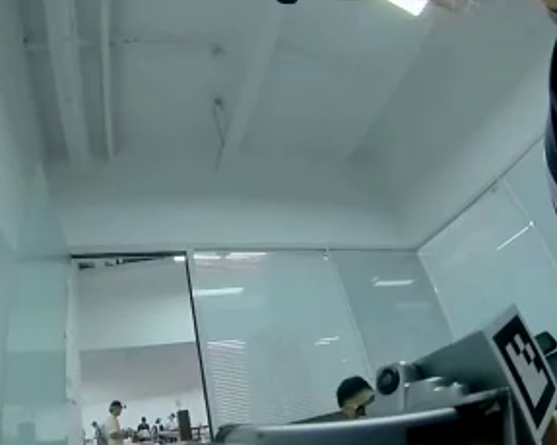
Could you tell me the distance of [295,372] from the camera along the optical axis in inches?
68.73

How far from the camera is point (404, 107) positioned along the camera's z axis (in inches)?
117.48

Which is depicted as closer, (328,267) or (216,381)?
(216,381)

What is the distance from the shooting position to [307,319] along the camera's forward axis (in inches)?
79.32

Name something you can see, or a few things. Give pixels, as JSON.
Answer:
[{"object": "people", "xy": [113, 426]}]

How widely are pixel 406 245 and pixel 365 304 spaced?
3.143 feet

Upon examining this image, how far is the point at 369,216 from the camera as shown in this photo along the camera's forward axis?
304.7 cm

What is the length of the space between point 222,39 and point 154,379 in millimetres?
3383

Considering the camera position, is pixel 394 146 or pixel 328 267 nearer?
pixel 328 267

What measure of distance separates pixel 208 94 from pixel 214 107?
0.454ft

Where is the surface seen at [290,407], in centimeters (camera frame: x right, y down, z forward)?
(11.9, 112.0, 159.1)

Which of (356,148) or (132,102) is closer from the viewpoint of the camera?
(132,102)

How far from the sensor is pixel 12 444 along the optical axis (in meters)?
0.445

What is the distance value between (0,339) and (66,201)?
1.196m

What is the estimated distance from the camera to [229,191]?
8.237ft

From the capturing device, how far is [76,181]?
199.0 cm

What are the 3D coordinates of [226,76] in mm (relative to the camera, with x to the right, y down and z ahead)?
(-359, -1140, 2239)

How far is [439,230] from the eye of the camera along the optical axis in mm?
2873
